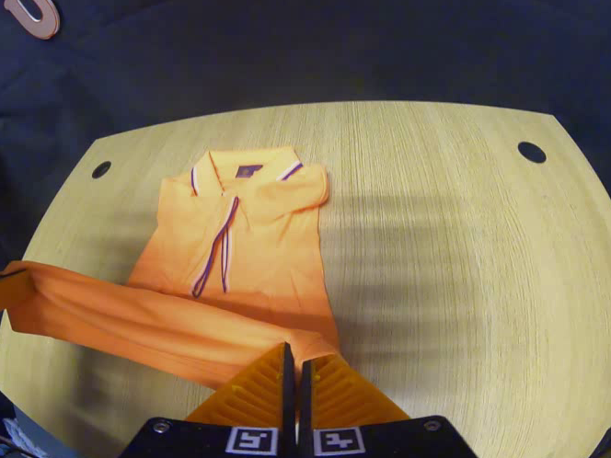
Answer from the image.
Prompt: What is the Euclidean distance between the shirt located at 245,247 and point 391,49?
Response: 43.3 centimetres or so.

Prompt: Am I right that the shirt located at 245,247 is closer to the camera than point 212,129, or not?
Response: yes

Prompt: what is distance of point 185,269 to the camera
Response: Looks like 34.0 centimetres.

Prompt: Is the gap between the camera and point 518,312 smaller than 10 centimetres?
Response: no

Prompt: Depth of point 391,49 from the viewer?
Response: 39.8 centimetres, roughly.

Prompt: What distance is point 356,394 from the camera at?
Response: Maybe 9.6 centimetres.

